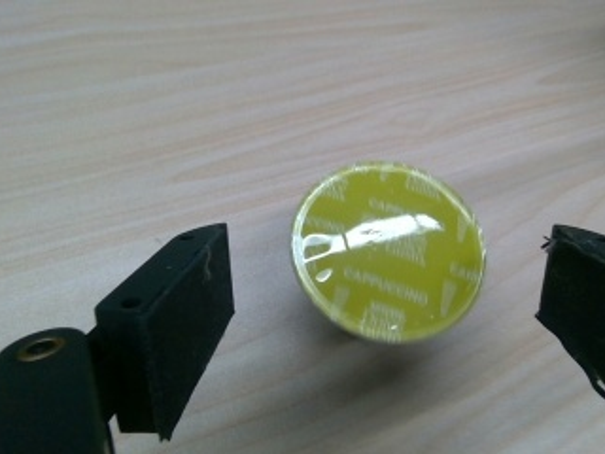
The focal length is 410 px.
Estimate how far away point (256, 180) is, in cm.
15.6
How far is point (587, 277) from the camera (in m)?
0.08
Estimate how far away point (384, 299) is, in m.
0.09
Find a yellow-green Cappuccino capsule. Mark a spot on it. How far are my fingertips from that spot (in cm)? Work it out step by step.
Where the fingertips would meet: at (390, 250), depth ≈ 11.2 cm
Yellow-green Cappuccino capsule: at (388, 243), depth ≈ 10.1 cm
Forward = object depth - fingertip depth = 10.1 - 11.2 = -1.1 cm
Right of the fingertips ≈ -0.2 cm
Down from the fingertips ≈ -0.2 cm
Straight-line distance = sqrt(forward^2 + right^2 + down^2) = sqrt((-1.1)^2 + (-0.2)^2 + (-0.2)^2) = 1.1 cm
